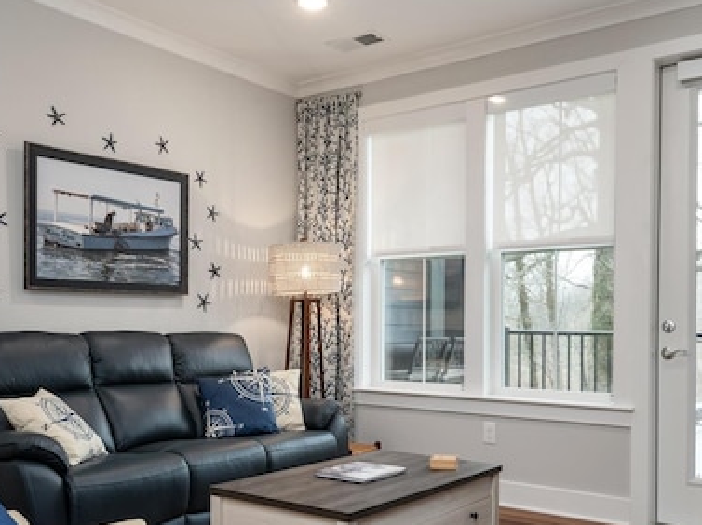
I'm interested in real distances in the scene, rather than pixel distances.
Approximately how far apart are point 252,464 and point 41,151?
1936mm

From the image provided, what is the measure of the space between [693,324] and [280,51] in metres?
2.99

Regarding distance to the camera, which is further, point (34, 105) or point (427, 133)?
point (427, 133)

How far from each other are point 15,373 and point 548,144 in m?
3.18

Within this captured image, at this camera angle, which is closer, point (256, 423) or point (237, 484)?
point (237, 484)

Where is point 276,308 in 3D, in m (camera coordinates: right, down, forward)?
(-0.53, 0.33, 5.30)

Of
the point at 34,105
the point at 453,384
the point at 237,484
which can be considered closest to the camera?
the point at 237,484

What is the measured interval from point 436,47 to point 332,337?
6.65 ft

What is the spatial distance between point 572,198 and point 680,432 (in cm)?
145

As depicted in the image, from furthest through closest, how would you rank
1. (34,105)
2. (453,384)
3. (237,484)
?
(453,384)
(34,105)
(237,484)

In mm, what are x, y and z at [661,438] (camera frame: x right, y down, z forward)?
(1693, 959, 3967)

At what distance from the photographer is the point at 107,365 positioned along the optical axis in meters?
3.91

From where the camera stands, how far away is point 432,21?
4434mm

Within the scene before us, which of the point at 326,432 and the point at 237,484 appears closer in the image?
the point at 237,484

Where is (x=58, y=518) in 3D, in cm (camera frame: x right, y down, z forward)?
(-115, 100, 283)

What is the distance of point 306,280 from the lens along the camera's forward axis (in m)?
4.85

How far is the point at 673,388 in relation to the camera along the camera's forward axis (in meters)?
3.95

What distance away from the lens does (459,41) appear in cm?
474

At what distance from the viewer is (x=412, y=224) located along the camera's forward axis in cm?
503

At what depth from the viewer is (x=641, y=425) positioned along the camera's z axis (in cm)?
393

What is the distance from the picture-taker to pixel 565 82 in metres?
4.41

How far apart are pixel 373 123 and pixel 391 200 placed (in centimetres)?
54

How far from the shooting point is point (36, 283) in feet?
12.6
